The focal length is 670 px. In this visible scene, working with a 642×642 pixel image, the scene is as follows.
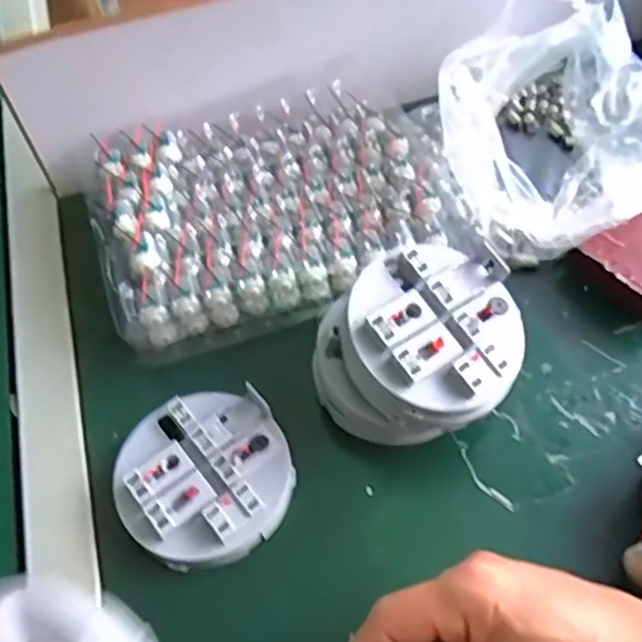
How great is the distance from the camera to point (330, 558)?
388 mm

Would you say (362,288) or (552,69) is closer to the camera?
(362,288)

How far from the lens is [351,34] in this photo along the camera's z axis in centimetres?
52.9

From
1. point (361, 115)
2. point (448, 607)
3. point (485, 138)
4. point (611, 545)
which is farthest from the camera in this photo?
point (361, 115)

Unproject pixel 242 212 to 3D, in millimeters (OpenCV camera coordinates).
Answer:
(-58, -81, 496)

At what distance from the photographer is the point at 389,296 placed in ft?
1.27

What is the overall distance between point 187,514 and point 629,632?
227 mm

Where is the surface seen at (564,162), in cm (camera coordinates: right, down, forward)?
(20.2, -13.1, 55.2)

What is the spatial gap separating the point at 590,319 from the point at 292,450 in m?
0.22

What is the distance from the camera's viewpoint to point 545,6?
0.54 meters

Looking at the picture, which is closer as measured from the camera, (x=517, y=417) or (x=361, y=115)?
(x=517, y=417)

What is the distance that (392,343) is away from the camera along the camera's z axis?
36.6 centimetres

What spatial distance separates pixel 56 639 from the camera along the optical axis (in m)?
0.24

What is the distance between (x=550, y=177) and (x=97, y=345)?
0.38m

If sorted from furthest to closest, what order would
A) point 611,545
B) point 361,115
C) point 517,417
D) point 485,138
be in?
point 361,115 → point 485,138 → point 517,417 → point 611,545

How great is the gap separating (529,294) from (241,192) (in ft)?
0.74

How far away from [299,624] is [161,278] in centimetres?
23.5

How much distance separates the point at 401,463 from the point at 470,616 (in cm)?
12.7

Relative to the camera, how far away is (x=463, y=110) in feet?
1.56

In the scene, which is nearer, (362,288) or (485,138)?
(362,288)

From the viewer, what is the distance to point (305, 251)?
0.47 meters

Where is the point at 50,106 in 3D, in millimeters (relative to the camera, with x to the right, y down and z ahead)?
(-209, -166, 514)

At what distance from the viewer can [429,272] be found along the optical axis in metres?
0.39
